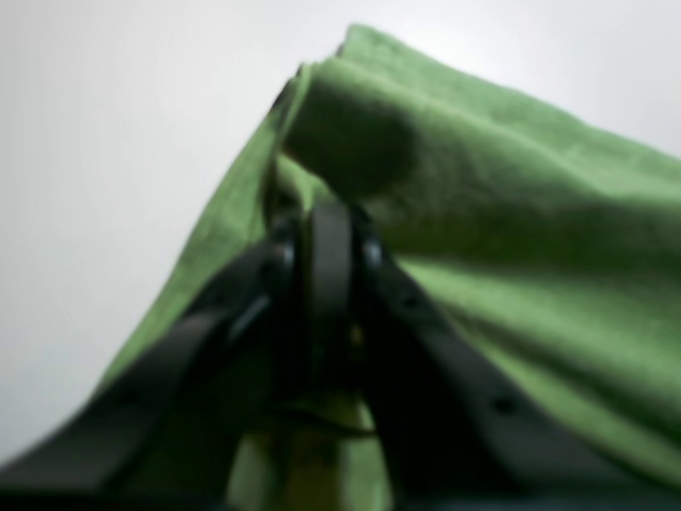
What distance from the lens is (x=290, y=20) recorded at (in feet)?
0.484

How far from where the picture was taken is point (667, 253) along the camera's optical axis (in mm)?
140

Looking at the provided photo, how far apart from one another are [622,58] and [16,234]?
0.203 meters

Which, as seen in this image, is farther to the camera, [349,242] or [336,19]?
[336,19]

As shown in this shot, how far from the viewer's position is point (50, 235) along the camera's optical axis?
0.120m

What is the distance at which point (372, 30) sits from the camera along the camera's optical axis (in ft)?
0.497

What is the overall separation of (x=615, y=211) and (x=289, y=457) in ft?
0.379

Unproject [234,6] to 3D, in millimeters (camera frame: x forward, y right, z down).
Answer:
(146, -35, -82)

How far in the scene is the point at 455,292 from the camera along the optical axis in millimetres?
131

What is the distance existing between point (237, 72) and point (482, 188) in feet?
0.272

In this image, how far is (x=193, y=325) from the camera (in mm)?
77

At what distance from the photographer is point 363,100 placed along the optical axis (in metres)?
0.130

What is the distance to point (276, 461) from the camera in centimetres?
11.0

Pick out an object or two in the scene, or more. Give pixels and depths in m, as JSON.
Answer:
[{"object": "t-shirt", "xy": [559, 233], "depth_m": 0.136}]

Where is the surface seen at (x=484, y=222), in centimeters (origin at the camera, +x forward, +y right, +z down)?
(13.3, 4.2, -1.0)

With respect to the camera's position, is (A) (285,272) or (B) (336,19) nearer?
(A) (285,272)

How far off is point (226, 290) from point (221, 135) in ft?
0.213
